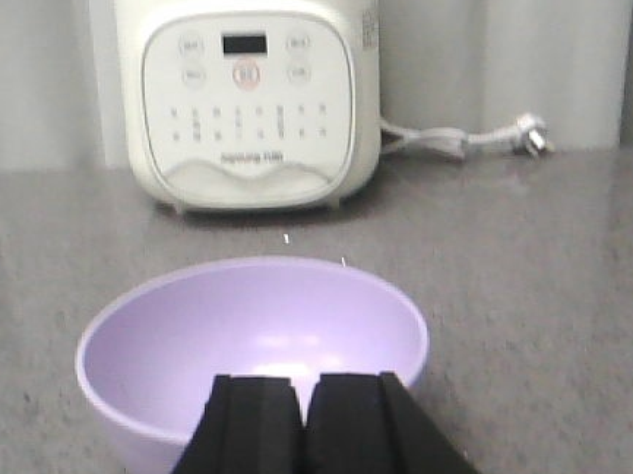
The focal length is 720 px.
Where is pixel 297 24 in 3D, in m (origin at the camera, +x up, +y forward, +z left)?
(0.144, 0.488, 0.013)

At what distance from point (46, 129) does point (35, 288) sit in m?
0.288

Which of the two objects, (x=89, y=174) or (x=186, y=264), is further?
(x=89, y=174)

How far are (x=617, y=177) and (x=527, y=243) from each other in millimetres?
182

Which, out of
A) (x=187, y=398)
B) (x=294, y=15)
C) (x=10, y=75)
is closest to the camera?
(x=187, y=398)

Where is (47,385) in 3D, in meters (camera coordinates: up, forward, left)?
(-0.073, 0.355, 0.132)

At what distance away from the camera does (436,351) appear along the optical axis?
0.375 m

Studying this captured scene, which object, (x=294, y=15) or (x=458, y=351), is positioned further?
(x=294, y=15)

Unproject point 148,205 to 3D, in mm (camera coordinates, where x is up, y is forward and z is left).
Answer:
(26, 598, 139)

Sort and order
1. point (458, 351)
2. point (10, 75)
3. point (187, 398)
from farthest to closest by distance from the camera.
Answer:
point (10, 75)
point (458, 351)
point (187, 398)

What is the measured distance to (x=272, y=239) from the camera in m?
0.522

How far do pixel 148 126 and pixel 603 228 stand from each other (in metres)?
0.333

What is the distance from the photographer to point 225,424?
9.7cm

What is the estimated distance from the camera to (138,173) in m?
0.554

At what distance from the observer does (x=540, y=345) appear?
37.9cm

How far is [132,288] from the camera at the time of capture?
1.489 ft

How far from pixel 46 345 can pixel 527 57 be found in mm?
519

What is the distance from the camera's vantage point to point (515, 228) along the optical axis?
0.530 meters

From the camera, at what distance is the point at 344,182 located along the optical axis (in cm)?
53.5

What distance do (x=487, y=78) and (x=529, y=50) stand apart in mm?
46

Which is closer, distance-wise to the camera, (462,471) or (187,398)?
(462,471)

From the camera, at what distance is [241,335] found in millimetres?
331

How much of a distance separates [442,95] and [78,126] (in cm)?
35.6
